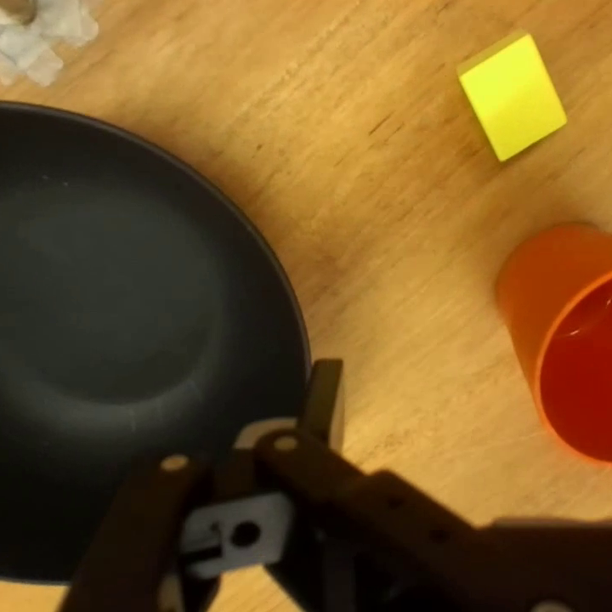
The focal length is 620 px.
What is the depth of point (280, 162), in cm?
24.7
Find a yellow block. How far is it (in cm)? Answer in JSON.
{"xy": [504, 77], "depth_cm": 21.6}
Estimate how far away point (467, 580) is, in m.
0.074
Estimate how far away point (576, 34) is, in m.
0.241
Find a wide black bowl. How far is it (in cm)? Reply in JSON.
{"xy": [77, 334], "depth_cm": 26.1}
